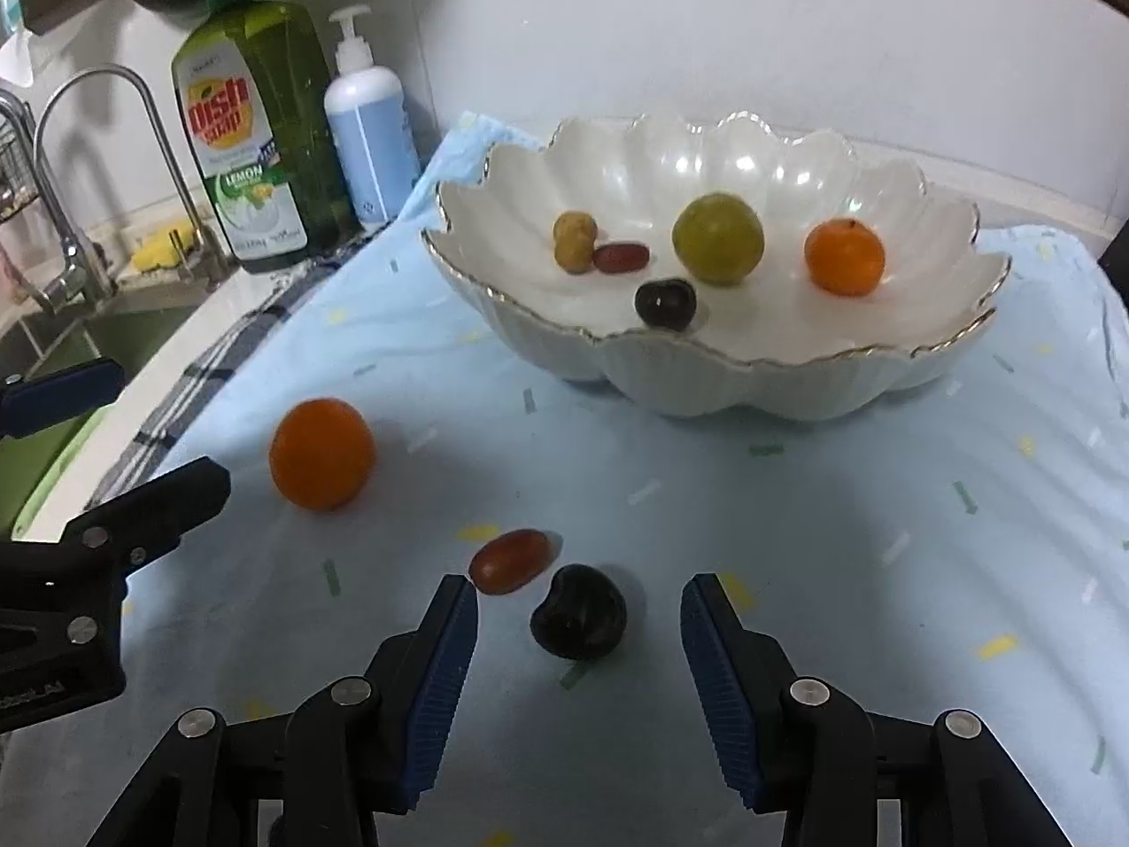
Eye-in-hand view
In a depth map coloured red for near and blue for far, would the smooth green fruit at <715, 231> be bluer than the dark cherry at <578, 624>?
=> yes
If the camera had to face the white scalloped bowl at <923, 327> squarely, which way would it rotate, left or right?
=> right
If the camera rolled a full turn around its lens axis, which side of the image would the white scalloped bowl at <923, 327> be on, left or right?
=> right
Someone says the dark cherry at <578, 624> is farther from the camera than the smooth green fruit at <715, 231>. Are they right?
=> no
